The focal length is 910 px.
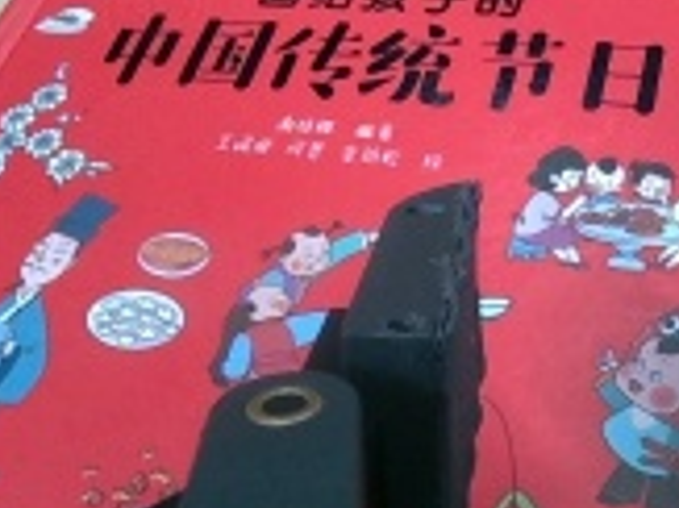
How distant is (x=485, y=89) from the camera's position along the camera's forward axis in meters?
0.15

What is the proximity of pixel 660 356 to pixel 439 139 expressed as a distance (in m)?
0.05

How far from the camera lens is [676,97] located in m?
0.14

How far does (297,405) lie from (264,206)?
0.311 feet

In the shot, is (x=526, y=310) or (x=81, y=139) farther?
(x=81, y=139)

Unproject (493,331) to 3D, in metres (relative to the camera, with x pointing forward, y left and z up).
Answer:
(0.132, -0.023, -0.011)

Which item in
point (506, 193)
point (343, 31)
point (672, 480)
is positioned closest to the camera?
point (672, 480)

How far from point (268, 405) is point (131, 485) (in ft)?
0.27

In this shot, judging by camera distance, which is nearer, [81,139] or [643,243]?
[643,243]

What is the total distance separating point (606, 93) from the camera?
5.75 inches

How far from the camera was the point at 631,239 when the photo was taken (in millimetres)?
132

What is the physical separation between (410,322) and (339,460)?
1.4 centimetres

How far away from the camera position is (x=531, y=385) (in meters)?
0.13

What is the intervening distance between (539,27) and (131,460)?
0.318 feet

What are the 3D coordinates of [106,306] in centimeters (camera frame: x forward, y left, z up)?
(15.9, 3.6, -0.8)

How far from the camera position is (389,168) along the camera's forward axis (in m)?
0.15

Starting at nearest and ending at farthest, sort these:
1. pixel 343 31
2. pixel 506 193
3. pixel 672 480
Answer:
1. pixel 672 480
2. pixel 506 193
3. pixel 343 31

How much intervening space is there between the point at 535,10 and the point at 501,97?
21 millimetres

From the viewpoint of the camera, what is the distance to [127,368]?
0.15 meters

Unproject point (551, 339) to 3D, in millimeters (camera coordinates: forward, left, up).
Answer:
(129, -31, -12)

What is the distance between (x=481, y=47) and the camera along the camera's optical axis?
6.29 inches

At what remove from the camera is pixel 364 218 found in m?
0.15

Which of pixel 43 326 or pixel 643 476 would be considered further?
pixel 43 326
